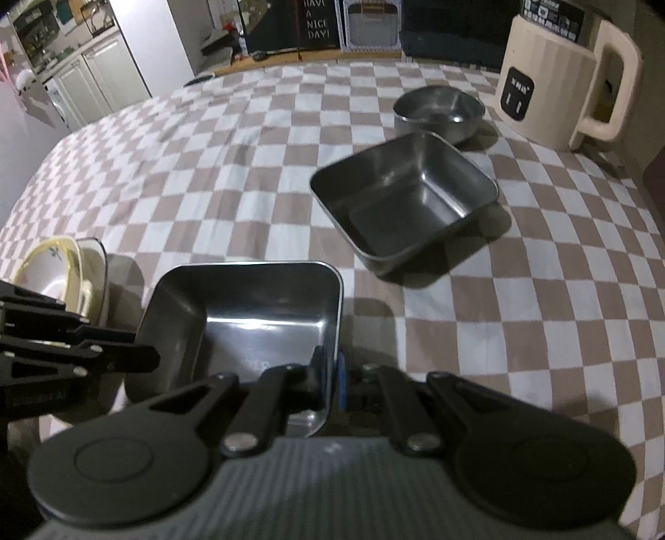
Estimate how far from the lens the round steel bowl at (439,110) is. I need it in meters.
0.335m.
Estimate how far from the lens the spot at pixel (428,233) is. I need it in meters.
0.268m.
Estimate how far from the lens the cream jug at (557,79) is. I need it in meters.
0.238m.
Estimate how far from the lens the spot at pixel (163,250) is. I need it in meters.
0.289m.
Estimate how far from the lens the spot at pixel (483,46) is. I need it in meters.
1.249m.
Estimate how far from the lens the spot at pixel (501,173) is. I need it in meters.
0.298m.
